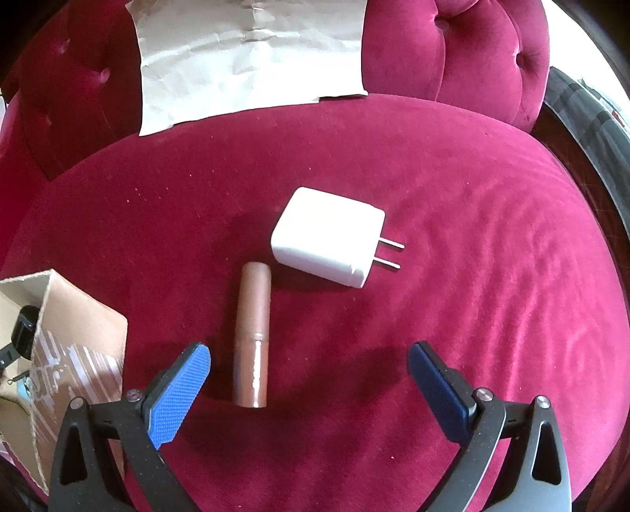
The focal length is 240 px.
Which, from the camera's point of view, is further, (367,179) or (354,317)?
(367,179)

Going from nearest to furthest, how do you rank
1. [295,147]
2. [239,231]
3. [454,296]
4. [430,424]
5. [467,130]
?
[430,424]
[454,296]
[239,231]
[295,147]
[467,130]

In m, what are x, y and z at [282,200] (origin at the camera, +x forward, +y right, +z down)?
(0.161, -0.019, -0.050)

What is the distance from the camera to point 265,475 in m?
0.091

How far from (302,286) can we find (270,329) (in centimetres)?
2.9

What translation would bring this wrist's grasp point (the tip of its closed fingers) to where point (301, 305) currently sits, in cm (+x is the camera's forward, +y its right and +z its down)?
(0.1, -0.5, -2.0)

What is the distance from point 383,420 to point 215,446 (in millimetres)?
89

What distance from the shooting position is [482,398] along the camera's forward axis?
0.061 metres

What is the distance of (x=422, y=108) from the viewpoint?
0.229 m

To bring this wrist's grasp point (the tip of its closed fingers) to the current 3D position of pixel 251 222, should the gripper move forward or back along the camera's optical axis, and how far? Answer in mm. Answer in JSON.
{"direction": "forward", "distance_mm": 25}

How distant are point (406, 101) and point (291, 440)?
0.363 meters

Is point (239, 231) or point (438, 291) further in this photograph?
point (239, 231)

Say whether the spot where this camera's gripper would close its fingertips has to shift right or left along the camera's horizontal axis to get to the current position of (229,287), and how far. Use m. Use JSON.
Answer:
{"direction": "left", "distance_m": 0.048}

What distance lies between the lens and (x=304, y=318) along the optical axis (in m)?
0.127

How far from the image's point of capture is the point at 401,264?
0.137m

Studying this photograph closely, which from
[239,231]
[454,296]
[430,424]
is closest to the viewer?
[430,424]

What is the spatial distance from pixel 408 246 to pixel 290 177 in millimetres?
98

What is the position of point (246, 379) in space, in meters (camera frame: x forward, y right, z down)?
(0.103, -0.029, 0.049)

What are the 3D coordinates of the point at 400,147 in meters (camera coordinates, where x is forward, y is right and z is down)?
(0.186, 0.082, -0.114)

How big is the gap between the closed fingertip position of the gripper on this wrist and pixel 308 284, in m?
0.031

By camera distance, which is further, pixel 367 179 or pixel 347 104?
pixel 347 104

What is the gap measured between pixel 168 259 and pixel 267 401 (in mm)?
111

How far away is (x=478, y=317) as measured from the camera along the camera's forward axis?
12.0 centimetres

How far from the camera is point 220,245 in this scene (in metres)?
0.148

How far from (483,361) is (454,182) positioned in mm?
140

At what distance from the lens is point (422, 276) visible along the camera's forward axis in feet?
0.437

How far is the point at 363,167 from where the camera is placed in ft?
0.567
